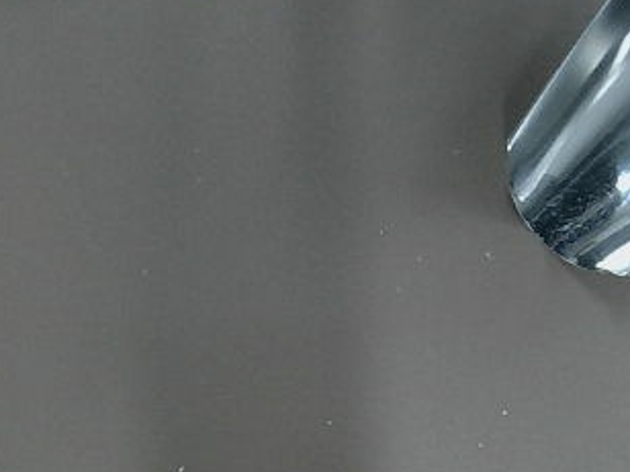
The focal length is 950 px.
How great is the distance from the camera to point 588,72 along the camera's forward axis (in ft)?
1.138

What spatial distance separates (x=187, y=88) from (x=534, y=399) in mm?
188

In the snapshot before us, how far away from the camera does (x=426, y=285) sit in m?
0.374

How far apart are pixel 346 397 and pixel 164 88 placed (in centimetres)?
14.6

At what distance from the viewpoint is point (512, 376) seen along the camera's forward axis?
1.200 ft

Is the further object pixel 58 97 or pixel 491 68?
pixel 58 97

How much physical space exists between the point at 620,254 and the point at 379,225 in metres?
0.094

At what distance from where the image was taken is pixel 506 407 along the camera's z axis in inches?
14.37

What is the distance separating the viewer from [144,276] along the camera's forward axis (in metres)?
0.394

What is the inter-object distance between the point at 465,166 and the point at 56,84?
0.563 feet

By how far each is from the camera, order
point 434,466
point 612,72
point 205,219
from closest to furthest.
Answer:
1. point 612,72
2. point 434,466
3. point 205,219

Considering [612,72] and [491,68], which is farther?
[491,68]

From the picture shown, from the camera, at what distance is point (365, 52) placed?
1.267ft

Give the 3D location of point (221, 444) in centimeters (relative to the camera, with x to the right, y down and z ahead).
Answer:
(-3.8, 8.5, 38.3)

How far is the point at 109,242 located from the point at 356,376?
0.116 meters

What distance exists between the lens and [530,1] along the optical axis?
14.85 inches

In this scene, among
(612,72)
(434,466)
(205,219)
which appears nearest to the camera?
(612,72)

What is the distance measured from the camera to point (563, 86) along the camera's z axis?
1.146 feet

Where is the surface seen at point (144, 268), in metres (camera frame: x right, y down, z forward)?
(-0.070, 0.014, 0.394)

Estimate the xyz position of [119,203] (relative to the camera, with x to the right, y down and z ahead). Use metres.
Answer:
(-0.080, -0.013, 0.398)

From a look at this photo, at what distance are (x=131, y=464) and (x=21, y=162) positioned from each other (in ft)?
0.438

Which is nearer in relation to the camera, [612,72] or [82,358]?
[612,72]

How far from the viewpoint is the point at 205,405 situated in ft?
1.264
